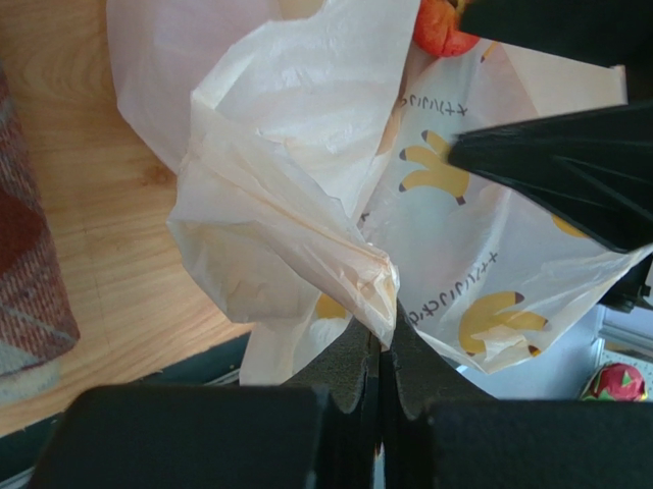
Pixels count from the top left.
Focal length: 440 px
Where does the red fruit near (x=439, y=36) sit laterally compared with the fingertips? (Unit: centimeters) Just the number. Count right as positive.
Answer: +3.9
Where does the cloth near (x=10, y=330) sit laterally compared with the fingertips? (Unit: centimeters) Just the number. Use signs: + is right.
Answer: -15.1
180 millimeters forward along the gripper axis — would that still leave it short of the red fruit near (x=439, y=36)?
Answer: yes
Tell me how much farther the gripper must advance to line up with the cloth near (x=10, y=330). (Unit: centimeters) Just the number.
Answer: 0.5
